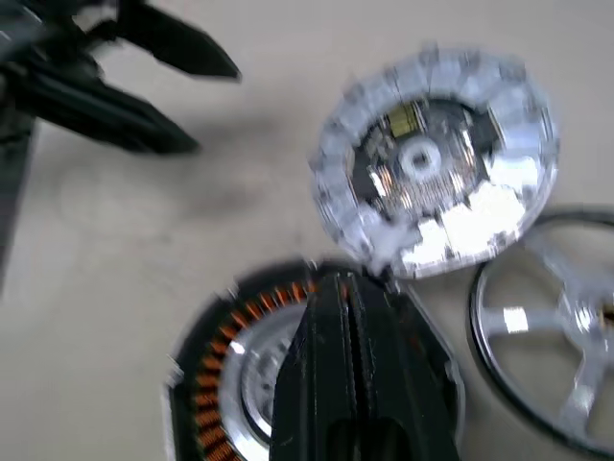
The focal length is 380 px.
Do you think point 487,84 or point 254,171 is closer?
point 487,84

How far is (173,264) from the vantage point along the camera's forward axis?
0.196 meters

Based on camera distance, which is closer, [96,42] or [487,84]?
[487,84]

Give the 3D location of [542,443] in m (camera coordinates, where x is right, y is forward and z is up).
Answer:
(0.076, 0.120, -0.068)

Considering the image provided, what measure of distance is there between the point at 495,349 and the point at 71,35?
0.733 feet

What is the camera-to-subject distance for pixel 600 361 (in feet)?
0.392

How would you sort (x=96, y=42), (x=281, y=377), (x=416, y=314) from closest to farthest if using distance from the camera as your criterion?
(x=281, y=377), (x=416, y=314), (x=96, y=42)

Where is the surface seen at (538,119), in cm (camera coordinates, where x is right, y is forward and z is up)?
(7.3, 11.7, 3.4)

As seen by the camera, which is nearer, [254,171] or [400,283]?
[400,283]

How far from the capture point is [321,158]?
148 millimetres

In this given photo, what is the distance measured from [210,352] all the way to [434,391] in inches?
3.37

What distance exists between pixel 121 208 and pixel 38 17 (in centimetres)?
10.9

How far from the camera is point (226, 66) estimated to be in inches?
8.49

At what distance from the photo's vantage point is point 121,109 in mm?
148

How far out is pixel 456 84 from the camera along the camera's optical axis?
133 millimetres

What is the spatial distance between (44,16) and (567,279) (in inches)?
8.91

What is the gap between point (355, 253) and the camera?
133 mm

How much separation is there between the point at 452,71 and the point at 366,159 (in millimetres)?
42

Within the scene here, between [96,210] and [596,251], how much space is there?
260mm

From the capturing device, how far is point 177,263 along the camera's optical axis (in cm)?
19.6

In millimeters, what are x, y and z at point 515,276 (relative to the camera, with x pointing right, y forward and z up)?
(84, 150, -19)

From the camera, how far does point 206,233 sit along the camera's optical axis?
20.7 centimetres

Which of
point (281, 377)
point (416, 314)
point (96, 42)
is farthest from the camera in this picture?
point (96, 42)
